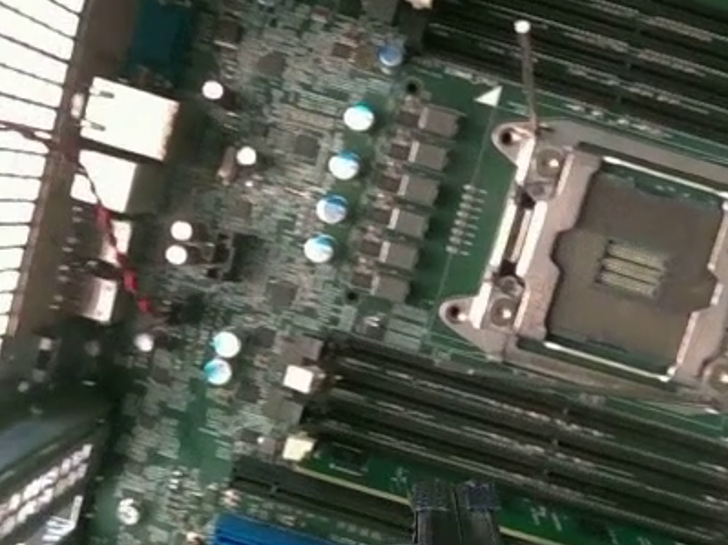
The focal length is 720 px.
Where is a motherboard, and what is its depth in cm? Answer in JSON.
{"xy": [599, 230], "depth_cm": 21.8}
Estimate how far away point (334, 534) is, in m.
0.232
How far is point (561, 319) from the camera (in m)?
0.221
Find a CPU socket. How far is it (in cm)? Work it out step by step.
Pixel: (635, 267)
Edge pixels: (595, 390), (664, 148)
Apparent size = √((664 − 595)² + (390 − 148)²) = 252 px
Physical size ≈ 7.7 cm
Depth = focal length × physical size / apparent size = 720 × 7.7 / 252 = 22.0 cm
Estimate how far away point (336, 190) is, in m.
0.223
